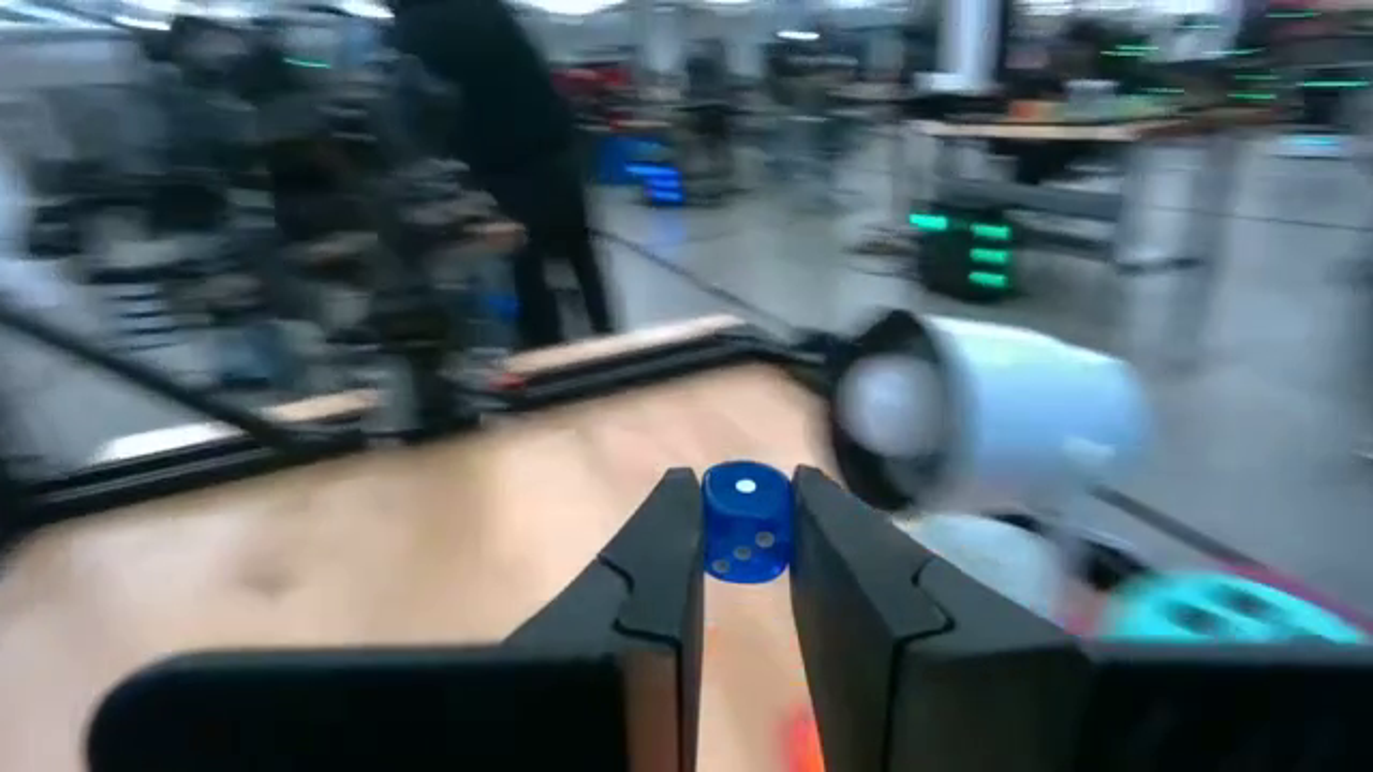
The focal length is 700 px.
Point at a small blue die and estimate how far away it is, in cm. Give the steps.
Location: (743, 522)
Edges: (747, 462), (747, 584)
Size in the image = 584 - 462 = 122 px
True size ~ 1.8 cm
Distance from the camera = focal length * true size / size in the image = 700 * 1.8 / 122 = 10.3 cm
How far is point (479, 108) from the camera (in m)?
1.854
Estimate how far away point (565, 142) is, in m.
2.059
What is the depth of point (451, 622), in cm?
44.6
